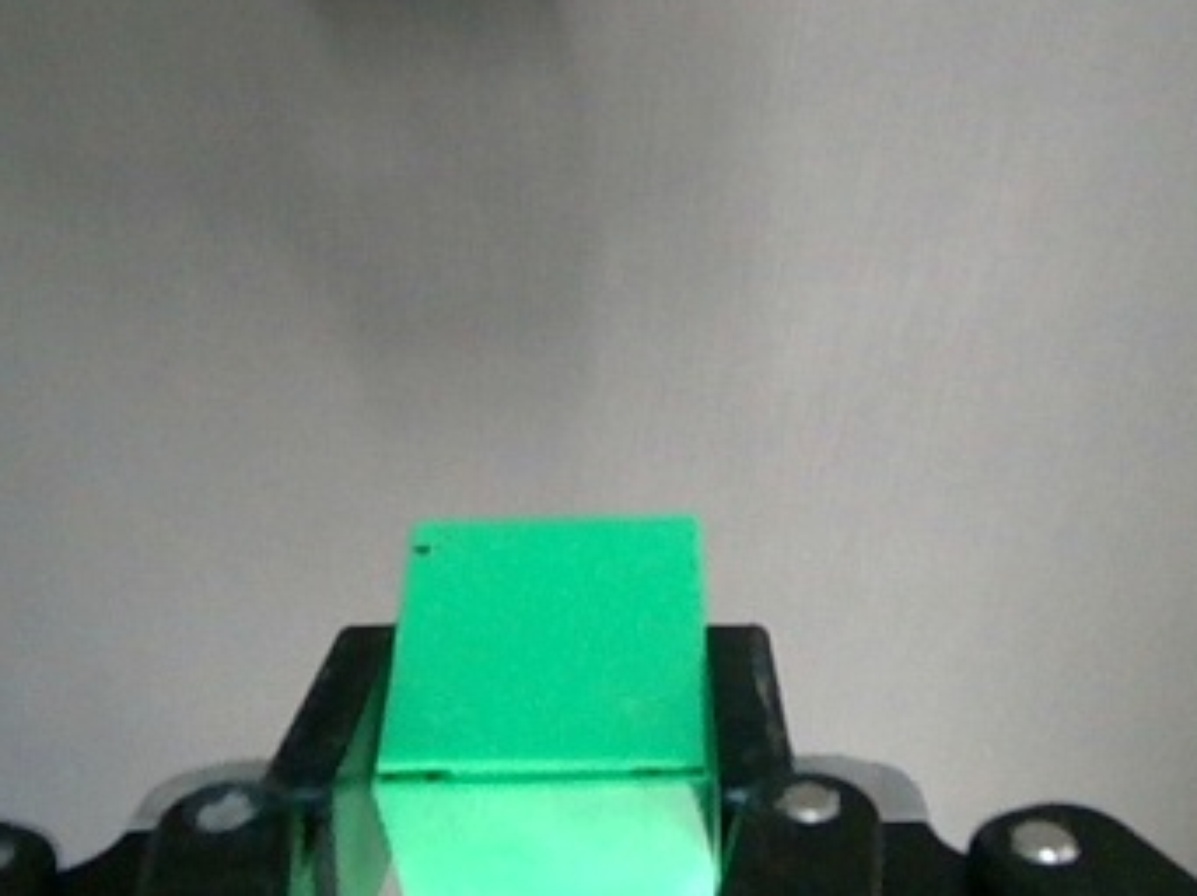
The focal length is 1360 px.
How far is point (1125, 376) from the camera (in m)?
0.258
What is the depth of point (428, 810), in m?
0.134
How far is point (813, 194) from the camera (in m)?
0.230
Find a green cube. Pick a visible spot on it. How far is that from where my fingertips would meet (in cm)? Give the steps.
Where the fingertips would meet: pixel (555, 762), depth ≈ 16.4 cm
Green cube: pixel (540, 778), depth ≈ 13.1 cm
Forward = object depth - fingertip depth = 13.1 - 16.4 = -3.3 cm
Right of the fingertips ≈ 0.1 cm
Down from the fingertips ≈ -1.1 cm
Total distance = √(forward² + right² + down²) = √((-3.3)² + 0.1² + (-1.1)²) = 3.5 cm
